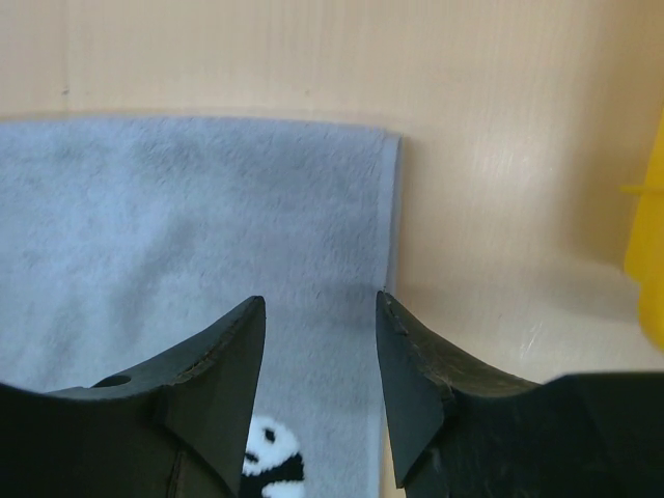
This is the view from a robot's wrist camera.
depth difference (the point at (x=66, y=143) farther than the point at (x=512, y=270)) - 3.5 centimeters
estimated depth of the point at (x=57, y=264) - 23.5 centimeters
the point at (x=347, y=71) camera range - 18.1 centimeters
